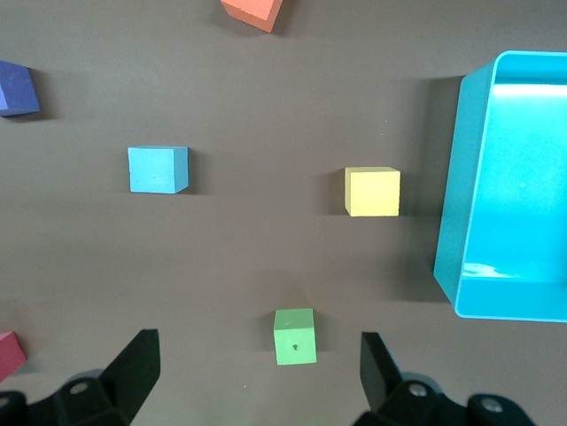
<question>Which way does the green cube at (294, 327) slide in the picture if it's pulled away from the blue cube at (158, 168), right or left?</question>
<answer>Right.</answer>
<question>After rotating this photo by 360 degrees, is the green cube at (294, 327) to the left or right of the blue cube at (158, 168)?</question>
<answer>Right.</answer>
